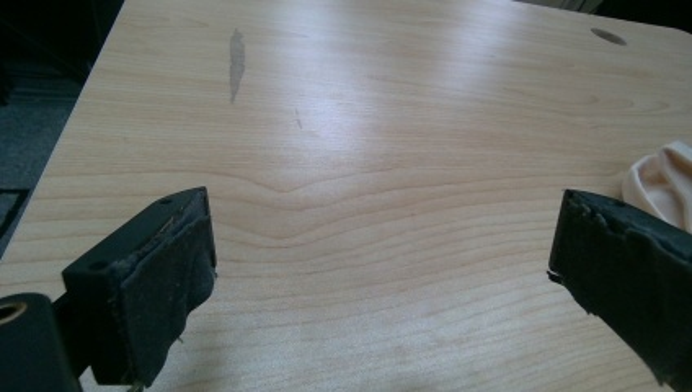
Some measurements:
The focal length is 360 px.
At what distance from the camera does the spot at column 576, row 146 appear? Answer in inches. Its depth is about 10 in.
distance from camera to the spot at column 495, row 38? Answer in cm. I'd say 36 cm.
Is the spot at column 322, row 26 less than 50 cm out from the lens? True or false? True.
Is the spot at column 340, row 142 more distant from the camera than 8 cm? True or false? True.
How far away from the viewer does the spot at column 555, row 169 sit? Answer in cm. About 22 cm.
